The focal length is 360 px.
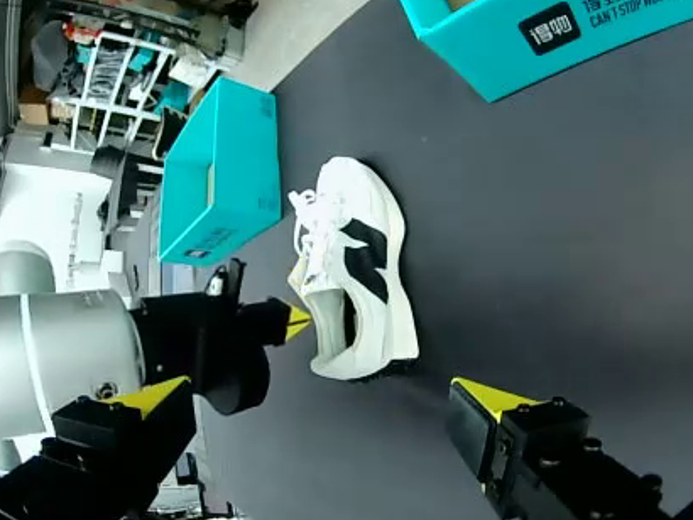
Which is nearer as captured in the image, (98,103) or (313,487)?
(313,487)

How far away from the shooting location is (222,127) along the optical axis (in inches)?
23.29

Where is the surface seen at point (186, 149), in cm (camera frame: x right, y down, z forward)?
(-42.1, -29.5, 84.3)

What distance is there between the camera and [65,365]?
0.156 metres

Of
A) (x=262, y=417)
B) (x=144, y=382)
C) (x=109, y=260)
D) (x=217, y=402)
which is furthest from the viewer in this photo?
(x=109, y=260)

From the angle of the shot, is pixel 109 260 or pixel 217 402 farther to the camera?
pixel 109 260

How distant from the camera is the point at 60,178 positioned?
3.450m

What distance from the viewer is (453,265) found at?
38.2cm

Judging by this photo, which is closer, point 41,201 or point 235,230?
point 235,230

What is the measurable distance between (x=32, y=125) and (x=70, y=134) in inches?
25.93

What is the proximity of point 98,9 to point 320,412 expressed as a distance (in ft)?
11.375

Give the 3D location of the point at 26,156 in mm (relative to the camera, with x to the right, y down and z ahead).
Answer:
(-4315, -1417, 3193)

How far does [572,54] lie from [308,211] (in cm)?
36.4

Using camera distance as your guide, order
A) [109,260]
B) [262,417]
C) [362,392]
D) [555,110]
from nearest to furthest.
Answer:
[555,110] < [362,392] < [262,417] < [109,260]

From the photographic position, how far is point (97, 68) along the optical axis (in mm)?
2517

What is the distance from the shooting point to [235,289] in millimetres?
295

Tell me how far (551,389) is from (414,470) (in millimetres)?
202

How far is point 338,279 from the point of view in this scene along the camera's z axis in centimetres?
37.7

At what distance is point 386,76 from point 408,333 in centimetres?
36.4

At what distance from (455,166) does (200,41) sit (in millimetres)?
3254

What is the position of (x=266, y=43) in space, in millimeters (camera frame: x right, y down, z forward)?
(-644, -1819, 2518)

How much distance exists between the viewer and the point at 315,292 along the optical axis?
41.2cm

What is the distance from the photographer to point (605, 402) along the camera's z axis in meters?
0.242
